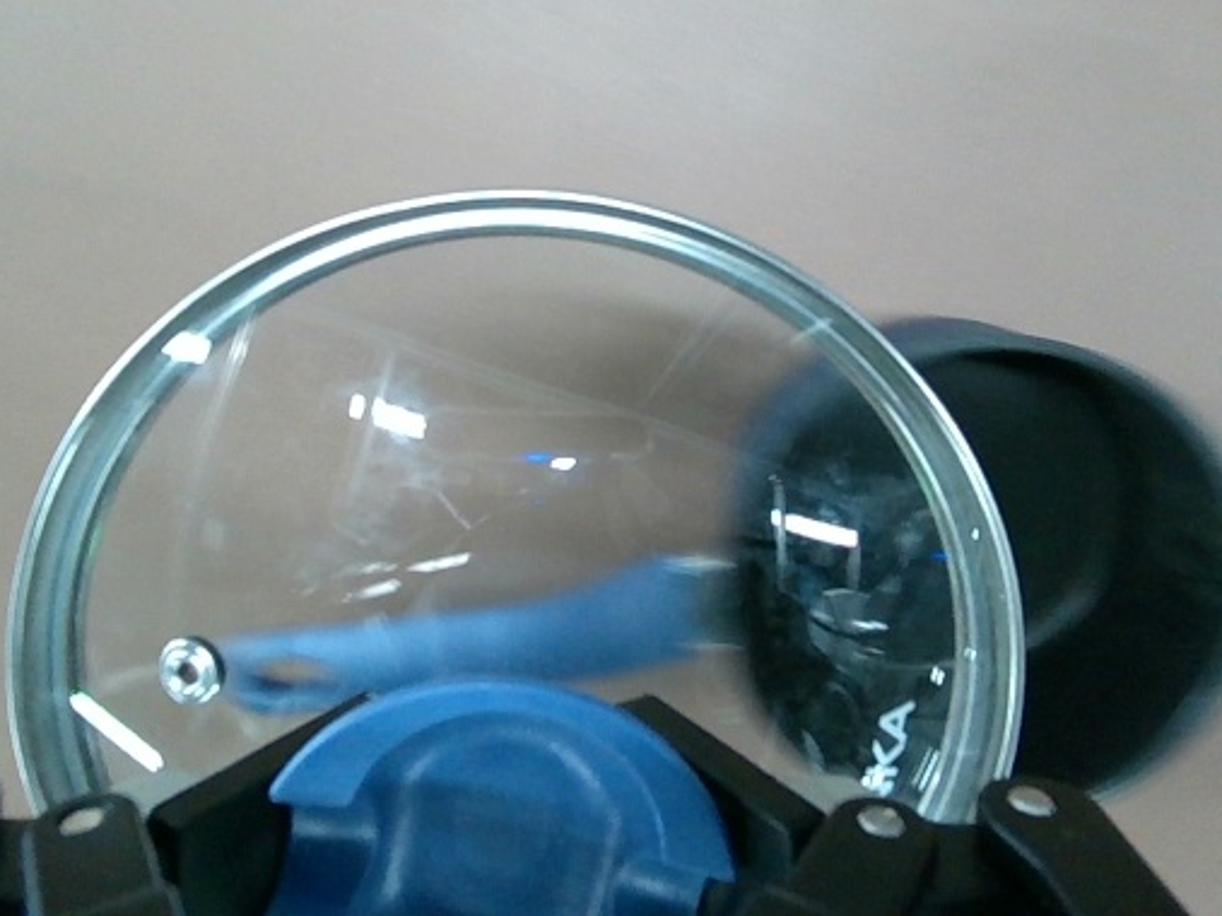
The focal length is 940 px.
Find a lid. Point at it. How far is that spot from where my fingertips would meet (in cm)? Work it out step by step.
Where the fingertips would meet: pixel (512, 701), depth ~ 16.4 cm
Lid: pixel (357, 492), depth ~ 37.2 cm
Forward = object depth - fingertip depth = 37.2 - 16.4 = 20.8 cm
Right of the fingertips ~ -7.5 cm
Down from the fingertips ~ -0.4 cm
Distance = sqrt(forward**2 + right**2 + down**2) = sqrt(20.8**2 + (-7.5)**2 + (-0.4)**2) = 22.1 cm
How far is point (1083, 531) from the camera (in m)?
0.359
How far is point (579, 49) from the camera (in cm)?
36.5
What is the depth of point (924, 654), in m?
0.189
